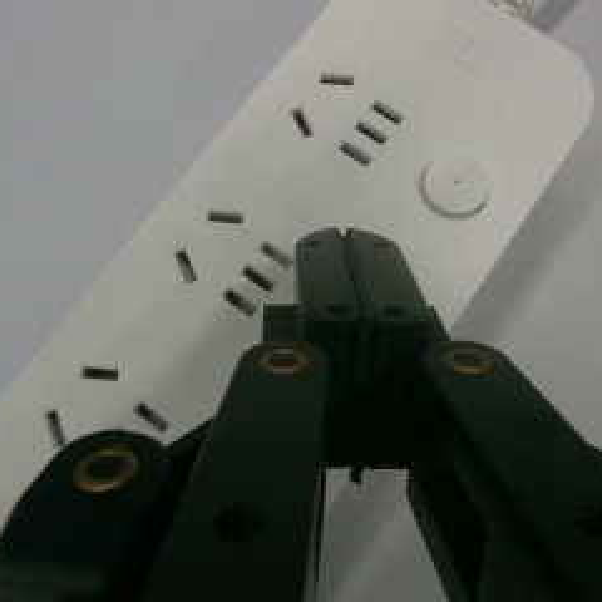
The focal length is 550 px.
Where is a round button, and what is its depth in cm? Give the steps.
Location: (457, 184)
Endpoints: (422, 185), (490, 185)
Span in the image = 490 - 422 = 68 px
Physical span ≈ 1.5 cm
Distance = focal length · physical span / span in the image = 550 · 1.5 / 68 = 12.1 cm
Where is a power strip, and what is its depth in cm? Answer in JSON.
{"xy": [402, 136], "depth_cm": 12.2}
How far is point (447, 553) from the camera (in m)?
0.07
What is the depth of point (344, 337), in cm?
8.1
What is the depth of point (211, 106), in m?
0.16
